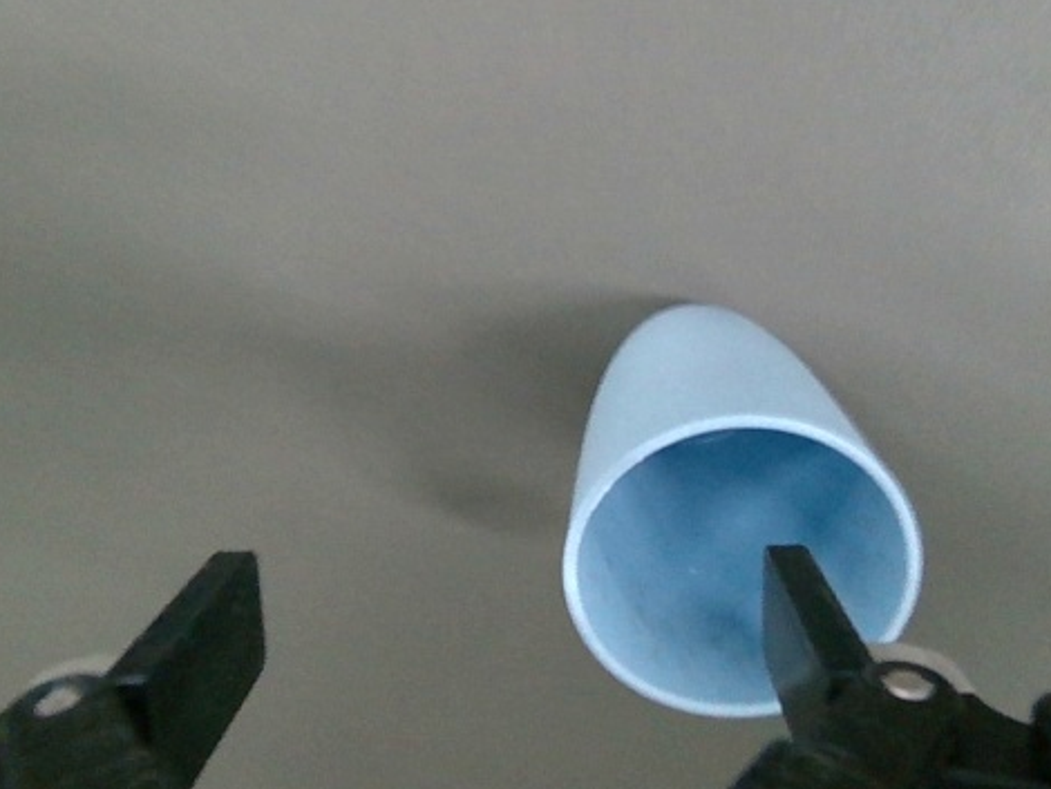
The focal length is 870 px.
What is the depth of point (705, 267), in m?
0.28
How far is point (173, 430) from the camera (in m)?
0.30
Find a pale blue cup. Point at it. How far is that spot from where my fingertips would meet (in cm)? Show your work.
Where the fingertips would meet: at (516, 605), depth ≈ 16.4 cm
Pale blue cup: at (676, 414), depth ≈ 19.1 cm
Ahead = object depth - fingertip depth = 19.1 - 16.4 = 2.7 cm
Right of the fingertips ≈ 3.4 cm
Down from the fingertips ≈ -3.2 cm
Straight-line distance = sqrt(ahead^2 + right^2 + down^2) = sqrt(2.7^2 + 3.4^2 + (-3.2)^2) = 5.4 cm
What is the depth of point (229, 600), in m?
0.14
